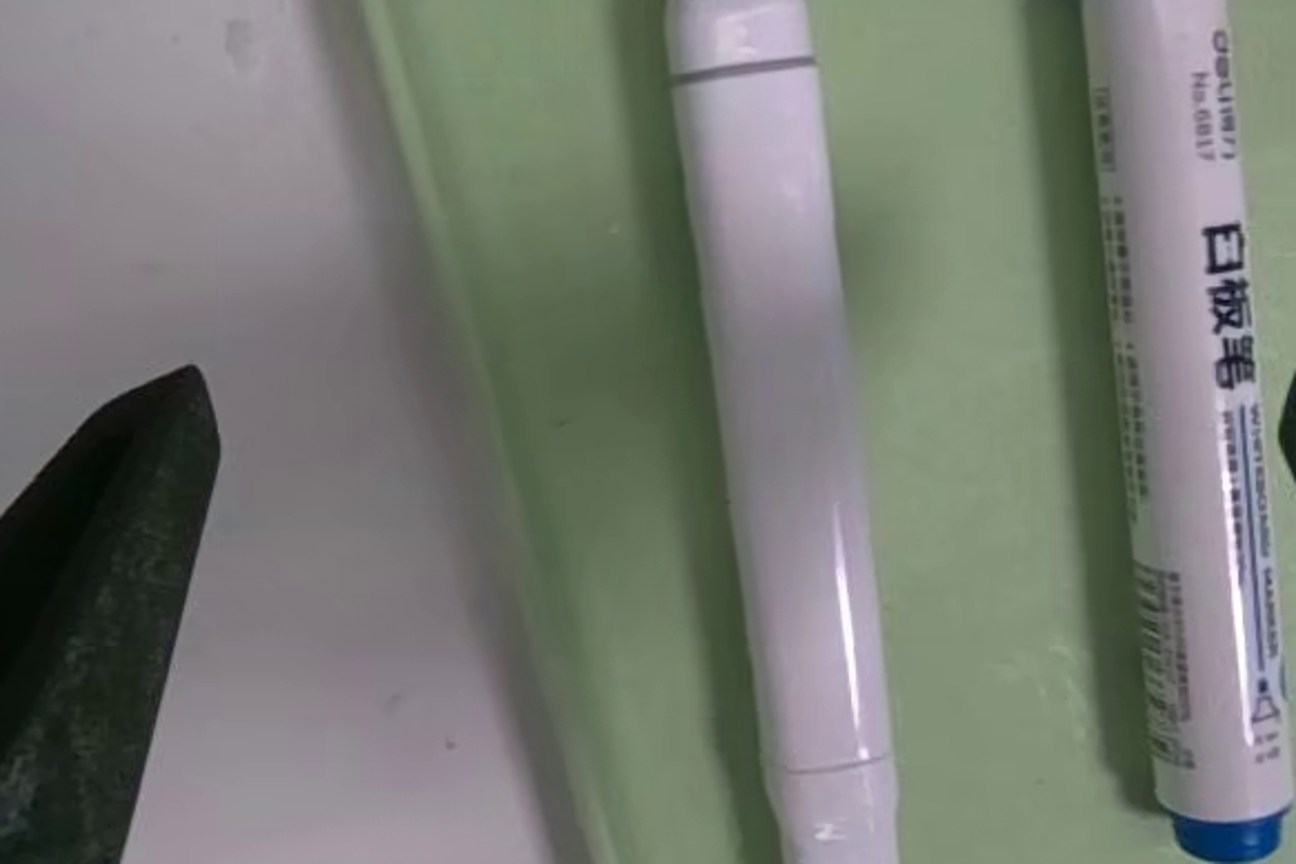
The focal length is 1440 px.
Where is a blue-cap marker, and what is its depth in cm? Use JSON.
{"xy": [1190, 385], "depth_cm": 16.4}
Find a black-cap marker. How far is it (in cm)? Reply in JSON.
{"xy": [779, 540], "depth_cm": 16.6}
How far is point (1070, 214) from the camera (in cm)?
17.5
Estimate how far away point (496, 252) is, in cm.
17.2
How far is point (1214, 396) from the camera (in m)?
0.164
